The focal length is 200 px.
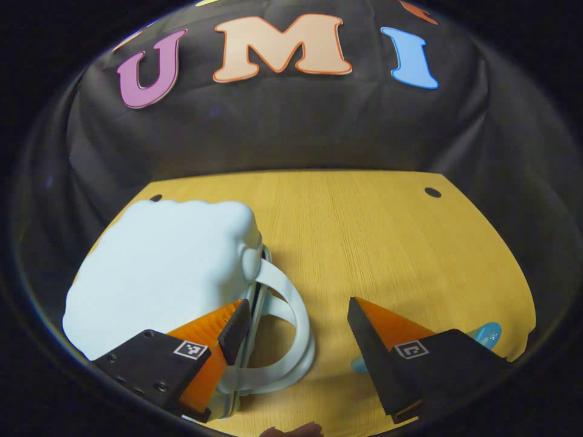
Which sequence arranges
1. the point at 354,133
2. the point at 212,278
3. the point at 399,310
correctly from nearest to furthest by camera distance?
the point at 212,278
the point at 399,310
the point at 354,133

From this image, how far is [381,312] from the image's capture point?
0.103 m

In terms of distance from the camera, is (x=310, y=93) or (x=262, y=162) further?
(x=262, y=162)

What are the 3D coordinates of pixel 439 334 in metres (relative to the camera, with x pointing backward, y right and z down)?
(-0.058, 0.073, 0.066)

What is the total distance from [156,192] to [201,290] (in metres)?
0.528

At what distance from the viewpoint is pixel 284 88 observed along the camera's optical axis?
1.122ft

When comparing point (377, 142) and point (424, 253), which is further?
point (377, 142)

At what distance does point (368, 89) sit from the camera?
0.329 m

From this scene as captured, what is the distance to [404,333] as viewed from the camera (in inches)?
2.92

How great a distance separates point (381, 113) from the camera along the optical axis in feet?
1.220

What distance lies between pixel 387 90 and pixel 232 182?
474mm

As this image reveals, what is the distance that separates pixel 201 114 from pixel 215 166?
17.8 cm

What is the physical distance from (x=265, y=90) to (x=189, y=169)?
1.093ft

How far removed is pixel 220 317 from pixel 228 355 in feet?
0.106

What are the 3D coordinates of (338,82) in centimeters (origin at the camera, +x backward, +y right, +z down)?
(-32.3, 9.9, -34.7)

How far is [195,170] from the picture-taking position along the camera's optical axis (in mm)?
514

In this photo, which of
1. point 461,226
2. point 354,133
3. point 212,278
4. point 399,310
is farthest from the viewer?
point 354,133

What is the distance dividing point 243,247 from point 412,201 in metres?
0.391

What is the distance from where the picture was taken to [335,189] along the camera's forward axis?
16.90 inches

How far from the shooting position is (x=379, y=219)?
0.338 meters

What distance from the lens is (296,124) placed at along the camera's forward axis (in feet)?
1.353

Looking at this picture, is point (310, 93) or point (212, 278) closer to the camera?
point (212, 278)

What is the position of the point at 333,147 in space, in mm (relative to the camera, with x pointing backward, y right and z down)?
(-459, 106, -206)
